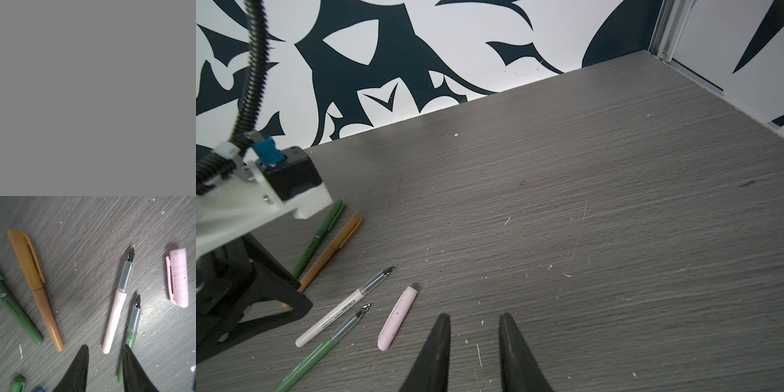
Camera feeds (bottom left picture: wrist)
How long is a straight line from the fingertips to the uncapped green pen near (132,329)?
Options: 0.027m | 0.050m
0.050m
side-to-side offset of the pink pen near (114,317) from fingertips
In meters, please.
right 0.013m
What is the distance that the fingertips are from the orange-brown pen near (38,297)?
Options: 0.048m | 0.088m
0.088m
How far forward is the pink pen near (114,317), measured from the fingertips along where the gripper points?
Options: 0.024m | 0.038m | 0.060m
0.038m
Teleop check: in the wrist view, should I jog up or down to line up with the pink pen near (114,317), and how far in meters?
up 0.003m
